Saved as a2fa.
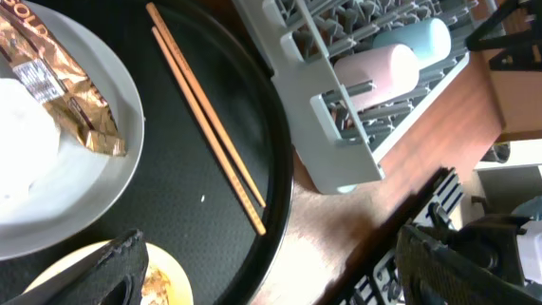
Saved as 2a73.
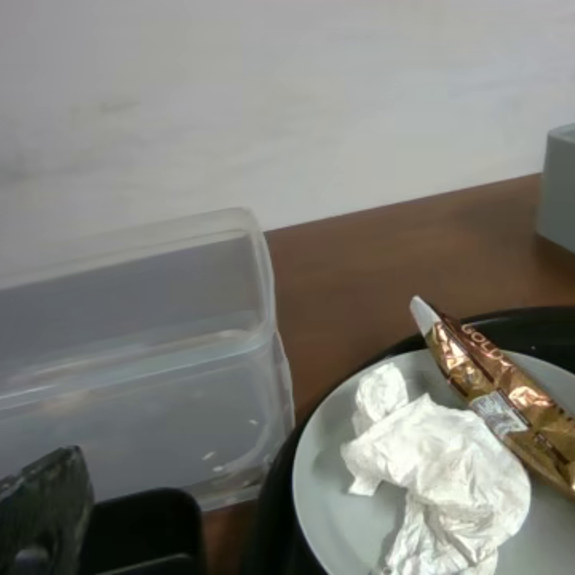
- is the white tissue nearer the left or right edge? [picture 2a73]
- Right
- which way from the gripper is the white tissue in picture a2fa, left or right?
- Left
